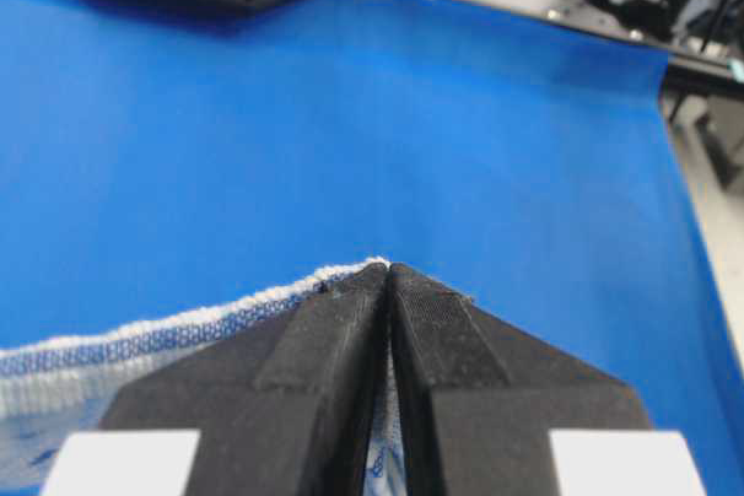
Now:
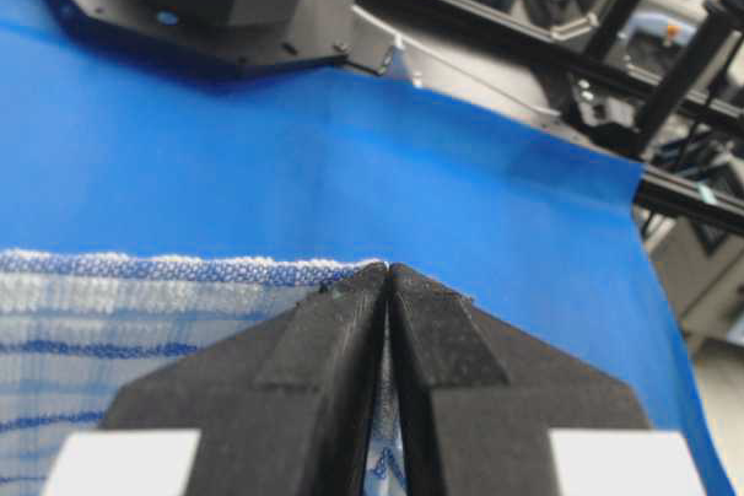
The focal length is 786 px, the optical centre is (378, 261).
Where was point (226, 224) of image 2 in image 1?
[251, 181]
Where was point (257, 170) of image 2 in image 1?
[275, 116]
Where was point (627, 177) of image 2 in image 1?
[654, 68]
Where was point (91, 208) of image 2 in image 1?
[121, 184]
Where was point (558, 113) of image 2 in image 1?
out of view
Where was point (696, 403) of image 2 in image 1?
[717, 305]
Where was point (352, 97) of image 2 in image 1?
[365, 17]
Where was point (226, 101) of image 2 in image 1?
[238, 42]
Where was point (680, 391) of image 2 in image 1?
[705, 296]
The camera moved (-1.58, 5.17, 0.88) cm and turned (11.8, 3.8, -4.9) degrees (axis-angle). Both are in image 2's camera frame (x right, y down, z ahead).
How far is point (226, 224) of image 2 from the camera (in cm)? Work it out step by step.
Same point in image 1: (251, 181)
Lens distortion: small
Corrected for the turn = (251, 181) rotated by (-11.8, -3.8, 4.9) degrees = (197, 330)
Disparity in y = 330 − 224 = 106 px
Pixels from centre = 330 − 261 = 69 px
Depth = (focal length × move down − pixels from centre × move ahead) ÷ disparity = (786 × 5.17 − 69 × 0.88) ÷ 106 = (4063.62 − 60.72) ÷ 106 = 4002.9 ÷ 106 = 37.8 cm
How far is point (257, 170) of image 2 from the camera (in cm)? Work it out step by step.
Same point in image 1: (275, 116)
Lens distortion: small
Corrected for the turn = (275, 116) rotated by (-11.8, -3.8, 4.9) degrees = (229, 268)
Disparity in y = 268 − 170 = 98 px
Pixels from centre = 268 − 261 = 7 px
Depth = (focal length × move down − pixels from centre × move ahead) ÷ disparity = (786 × 5.17 − 7 × 0.88) ÷ 98 = (4063.62 − 6.16) ÷ 98 = 4057.46 ÷ 98 = 41.4 cm
